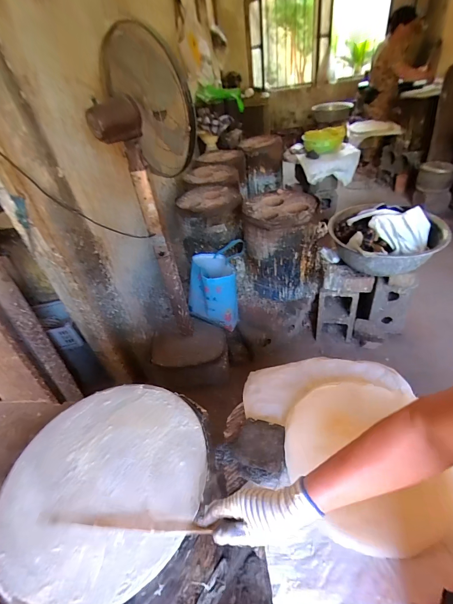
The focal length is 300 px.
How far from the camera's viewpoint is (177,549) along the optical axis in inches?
18.00

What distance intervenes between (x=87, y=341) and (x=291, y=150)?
209.7cm

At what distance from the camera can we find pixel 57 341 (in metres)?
1.57

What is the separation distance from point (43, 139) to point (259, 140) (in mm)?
1824

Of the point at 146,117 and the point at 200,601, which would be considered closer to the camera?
the point at 200,601

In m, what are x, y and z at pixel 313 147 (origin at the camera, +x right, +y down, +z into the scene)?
(0.699, -1.240, 2.414)

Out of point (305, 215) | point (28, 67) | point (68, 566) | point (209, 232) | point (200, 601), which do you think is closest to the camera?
point (68, 566)

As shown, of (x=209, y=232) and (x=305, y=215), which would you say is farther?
(x=209, y=232)

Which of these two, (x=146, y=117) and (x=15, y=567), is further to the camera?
(x=146, y=117)

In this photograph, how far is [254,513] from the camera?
41.2 cm

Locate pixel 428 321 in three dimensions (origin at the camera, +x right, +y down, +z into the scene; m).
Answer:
(1.233, 0.120, 1.839)

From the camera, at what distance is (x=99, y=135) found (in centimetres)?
100.1

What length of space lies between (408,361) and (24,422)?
2139 mm

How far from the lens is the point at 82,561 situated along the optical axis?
1.502 ft

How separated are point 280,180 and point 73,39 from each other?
173.2 centimetres

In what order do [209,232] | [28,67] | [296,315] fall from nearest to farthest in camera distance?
[28,67] → [209,232] → [296,315]

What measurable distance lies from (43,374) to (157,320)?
64.7 cm

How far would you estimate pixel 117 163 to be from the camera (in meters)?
1.35

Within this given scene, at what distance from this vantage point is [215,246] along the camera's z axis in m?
1.61

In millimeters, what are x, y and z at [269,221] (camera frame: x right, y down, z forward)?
(195, -360, 1352)

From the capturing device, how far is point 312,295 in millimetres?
1644

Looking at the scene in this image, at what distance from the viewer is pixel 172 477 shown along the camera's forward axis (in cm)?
53.0

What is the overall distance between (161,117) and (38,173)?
451 mm
